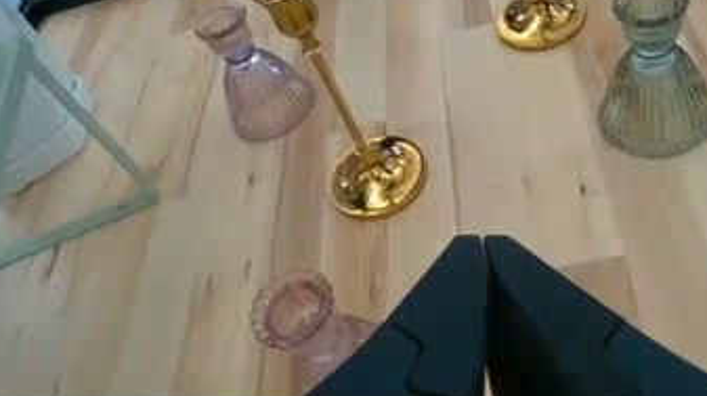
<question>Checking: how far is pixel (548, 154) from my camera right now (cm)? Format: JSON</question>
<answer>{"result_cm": 43.8}</answer>
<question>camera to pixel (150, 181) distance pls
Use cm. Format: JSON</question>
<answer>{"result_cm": 55.4}</answer>
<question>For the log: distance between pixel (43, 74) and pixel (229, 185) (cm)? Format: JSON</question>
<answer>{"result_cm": 14.8}</answer>
